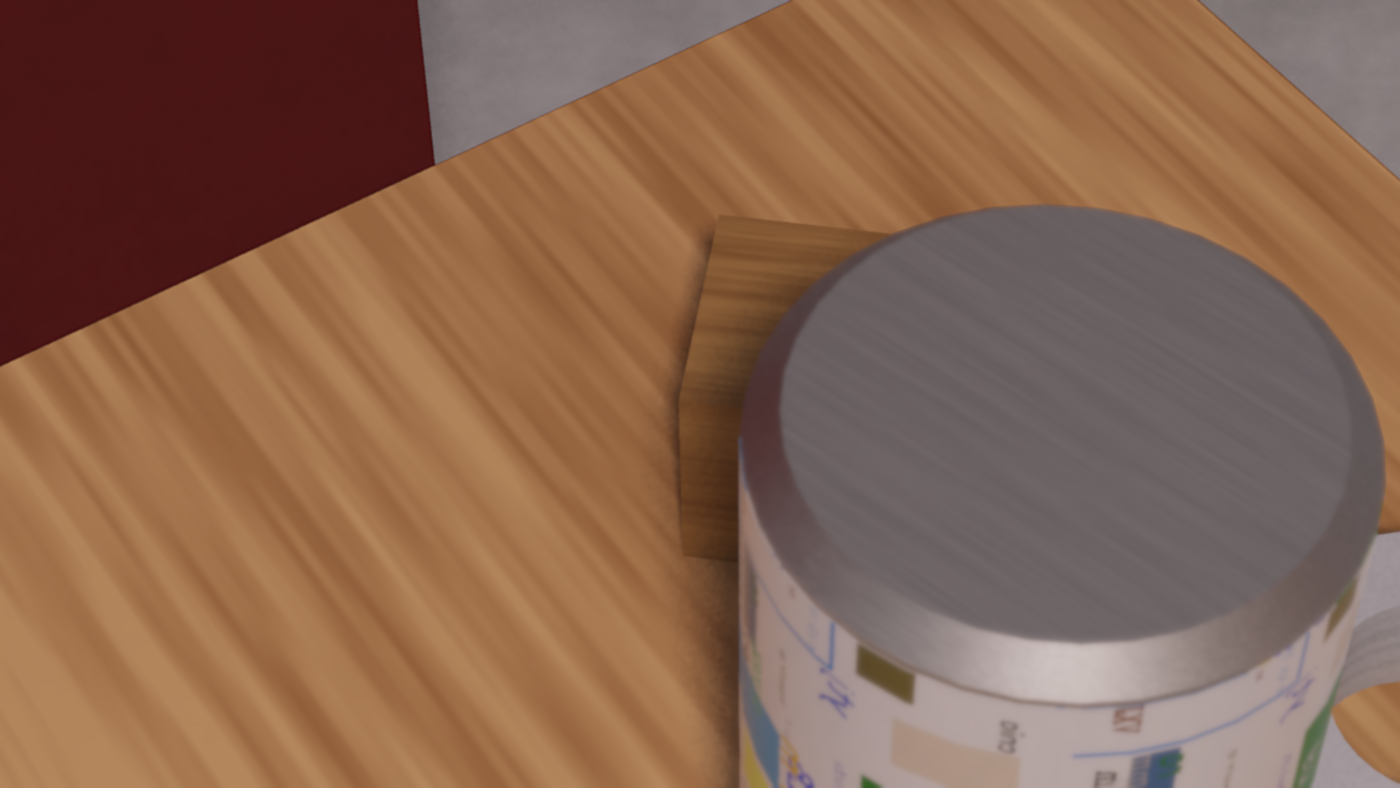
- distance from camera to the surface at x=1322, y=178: 508 mm
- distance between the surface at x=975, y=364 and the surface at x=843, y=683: 36 mm
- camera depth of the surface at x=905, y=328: 326 mm
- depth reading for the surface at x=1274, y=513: 310 mm
